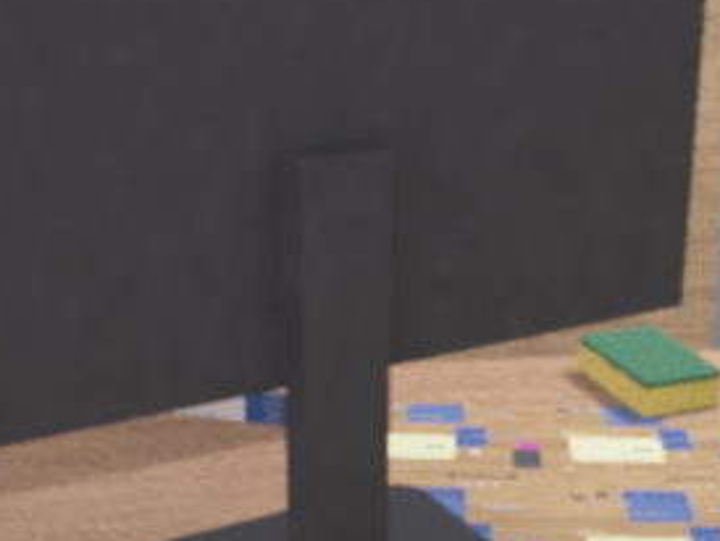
Q1. How much larger is the depth of the sponge at <650, 371> than that of the monitor at <222, 127>?
A1. 37cm, approximately.

Q2. What distance is the spot at pixel <74, 237> from the camera at?
A2. The spot at pixel <74, 237> sits about 77cm away.

Q3. Estimate the true distance between the sponge at <650, 371> and the monitor at <222, 127>.
A3. It's about 50cm.

Q4. From where the camera sits, does the spot at pixel <356, 534> lie nearer than the spot at pixel <419, 487>?
A4. Yes

Q5. What's the range from the camera to the spot at pixel <203, 124>?
A5. Close to 78cm.

Q6. The spot at pixel <361, 418> and the spot at pixel <561, 30>: distance?
A6. ~26cm

Q7. Find the depth of the spot at pixel <285, 106>.
A7. It's roughly 80cm from the lens.

Q8. Give me the range from the camera to the spot at pixel <361, 418>.
A8. Estimated at 85cm.

